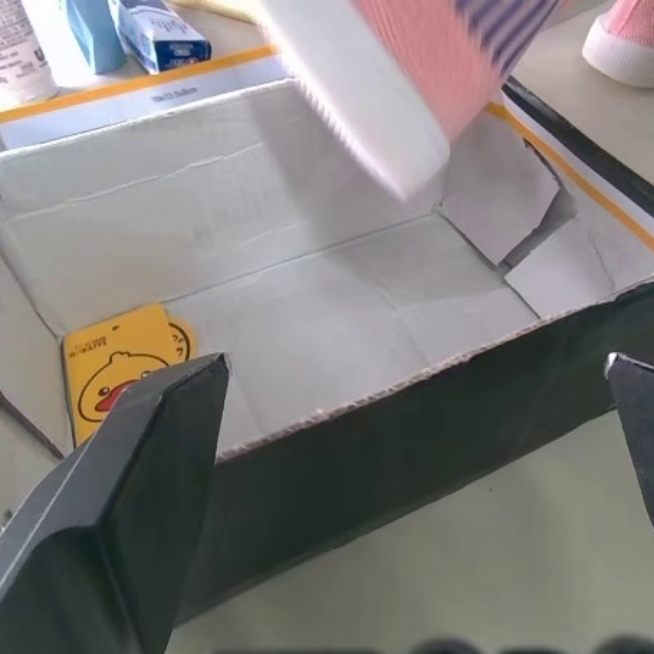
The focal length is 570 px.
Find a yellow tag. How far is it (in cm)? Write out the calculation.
Location: (112, 352)
Edge pixels: (69, 390), (176, 351)
Size in the image = √((176 - 69)² + (390 - 351)²) = 114 px
Actual size ≈ 3.9 cm
Distance from the camera = focal length · actual size / size in the image = 570 · 3.9 / 114 = 19.5 cm
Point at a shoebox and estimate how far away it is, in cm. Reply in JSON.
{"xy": [420, 341], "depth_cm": 21.7}
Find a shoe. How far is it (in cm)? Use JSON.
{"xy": [650, 43], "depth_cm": 32.5}
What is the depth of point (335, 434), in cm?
10.8
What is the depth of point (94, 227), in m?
0.199
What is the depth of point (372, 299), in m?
0.231
